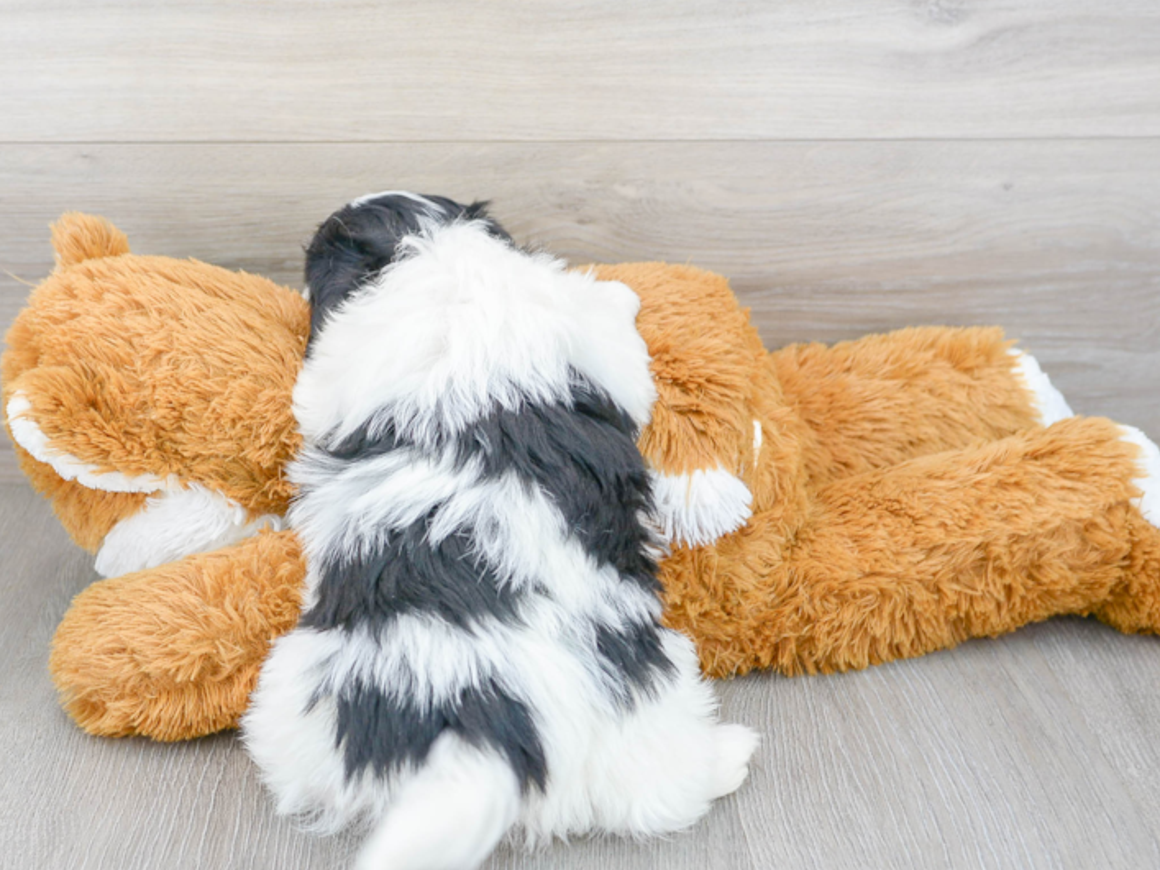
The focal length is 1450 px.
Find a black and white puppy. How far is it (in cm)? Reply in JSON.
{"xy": [474, 557], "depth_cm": 58.8}
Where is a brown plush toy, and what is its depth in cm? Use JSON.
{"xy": [729, 452], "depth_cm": 65.5}
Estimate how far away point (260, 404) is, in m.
0.67
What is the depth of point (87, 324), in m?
0.67
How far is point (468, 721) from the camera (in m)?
0.56
